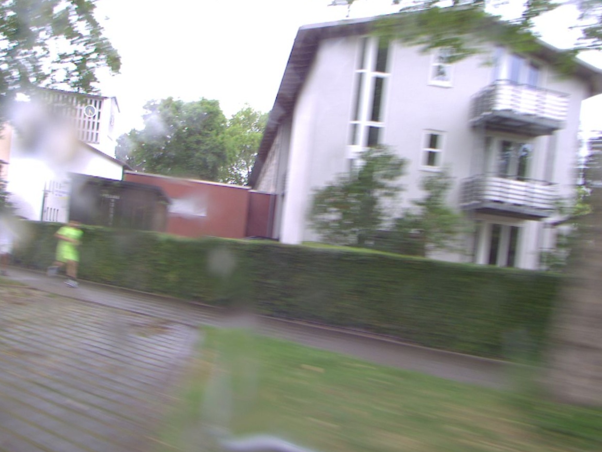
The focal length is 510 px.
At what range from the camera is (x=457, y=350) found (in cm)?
862

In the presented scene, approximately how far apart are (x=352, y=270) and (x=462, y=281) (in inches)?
79.1

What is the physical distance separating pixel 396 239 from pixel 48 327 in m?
8.53

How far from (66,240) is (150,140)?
1507 inches

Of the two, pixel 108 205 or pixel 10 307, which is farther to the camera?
pixel 108 205

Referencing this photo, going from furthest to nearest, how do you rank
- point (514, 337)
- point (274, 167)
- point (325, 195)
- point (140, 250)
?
1. point (274, 167)
2. point (325, 195)
3. point (140, 250)
4. point (514, 337)

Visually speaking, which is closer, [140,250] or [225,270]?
[225,270]

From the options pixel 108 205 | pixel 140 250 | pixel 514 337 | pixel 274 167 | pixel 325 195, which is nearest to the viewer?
pixel 514 337

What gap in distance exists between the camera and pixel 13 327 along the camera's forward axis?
706 centimetres

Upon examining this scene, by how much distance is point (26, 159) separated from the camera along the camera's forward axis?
54.2 meters

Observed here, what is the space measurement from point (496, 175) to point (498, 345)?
9.54 m

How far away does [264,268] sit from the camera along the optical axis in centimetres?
1060

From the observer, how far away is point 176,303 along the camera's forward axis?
1166cm

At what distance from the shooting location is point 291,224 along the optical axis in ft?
67.8

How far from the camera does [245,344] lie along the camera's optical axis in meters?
7.14

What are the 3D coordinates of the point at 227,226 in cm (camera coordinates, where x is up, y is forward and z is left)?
(-2, 2651, 380)

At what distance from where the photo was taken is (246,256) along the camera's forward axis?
10.8 meters

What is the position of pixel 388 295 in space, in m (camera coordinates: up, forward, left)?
(-1.21, 9.28, -1.58)

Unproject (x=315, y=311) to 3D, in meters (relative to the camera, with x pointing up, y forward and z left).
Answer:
(-1.61, 9.98, -0.28)

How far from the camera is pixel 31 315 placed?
26.4 feet

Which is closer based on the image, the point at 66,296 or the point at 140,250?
the point at 66,296

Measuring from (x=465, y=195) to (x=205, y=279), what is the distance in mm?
10729

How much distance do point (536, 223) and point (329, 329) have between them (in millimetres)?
12001
